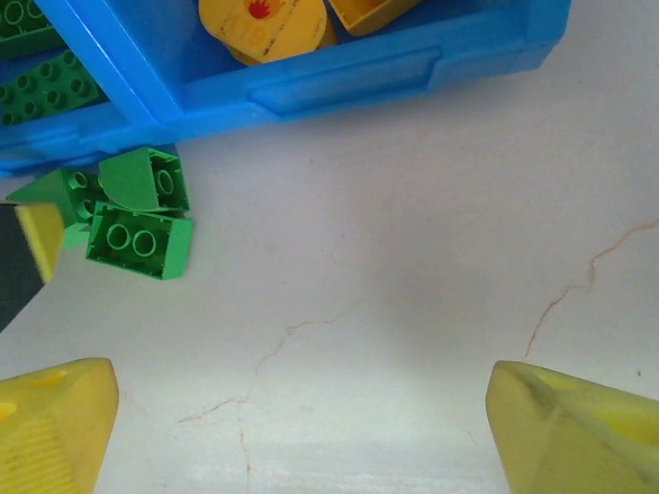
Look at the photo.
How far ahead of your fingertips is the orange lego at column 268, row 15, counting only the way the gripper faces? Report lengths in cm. 14.4 centimeters
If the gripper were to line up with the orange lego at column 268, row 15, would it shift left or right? Left
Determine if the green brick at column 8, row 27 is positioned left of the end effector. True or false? True
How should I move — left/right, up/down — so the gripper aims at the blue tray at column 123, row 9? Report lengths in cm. Left by 6.1 centimeters, then up by 7.0 centimeters
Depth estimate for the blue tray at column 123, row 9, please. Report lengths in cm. 14.7 centimeters
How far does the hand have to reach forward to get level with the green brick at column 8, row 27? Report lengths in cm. 20.2 centimeters
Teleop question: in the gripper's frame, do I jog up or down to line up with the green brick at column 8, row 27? Up
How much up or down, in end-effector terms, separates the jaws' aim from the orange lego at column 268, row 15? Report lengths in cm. Up by 6.7 centimeters
